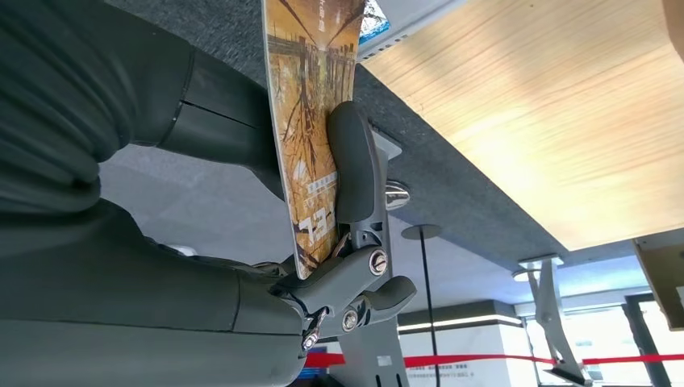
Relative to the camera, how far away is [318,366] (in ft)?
3.94
